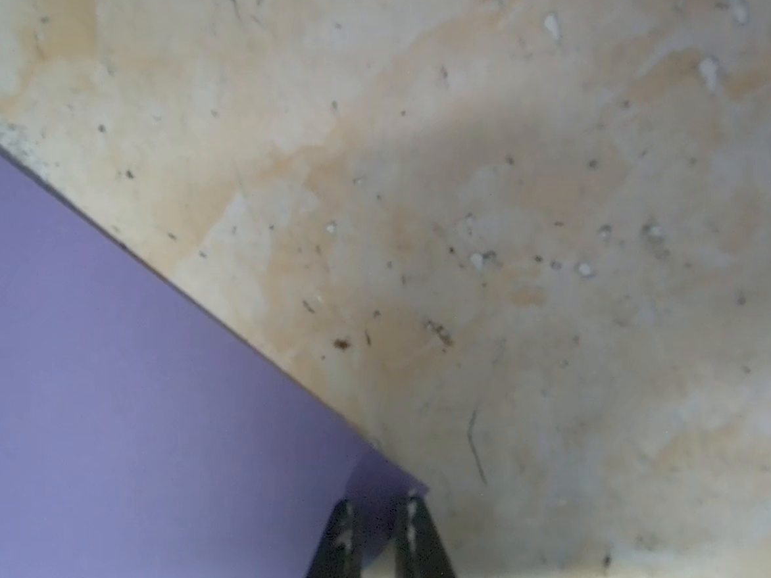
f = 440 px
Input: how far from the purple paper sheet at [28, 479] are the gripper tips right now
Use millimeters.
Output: 70 millimeters
